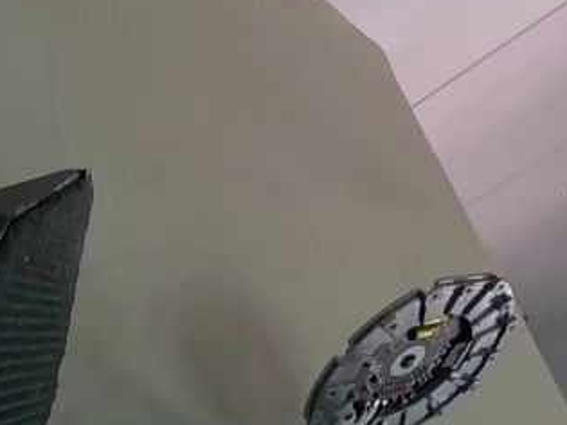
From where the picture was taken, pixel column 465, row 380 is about 28.5 cm away.
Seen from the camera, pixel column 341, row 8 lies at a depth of 81.5 cm.
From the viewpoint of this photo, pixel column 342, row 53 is 73.4 cm away.
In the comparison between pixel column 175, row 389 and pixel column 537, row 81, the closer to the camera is pixel column 175, row 389.
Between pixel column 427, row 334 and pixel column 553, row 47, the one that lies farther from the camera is pixel column 553, row 47.
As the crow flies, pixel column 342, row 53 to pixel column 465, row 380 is 50.7 cm.
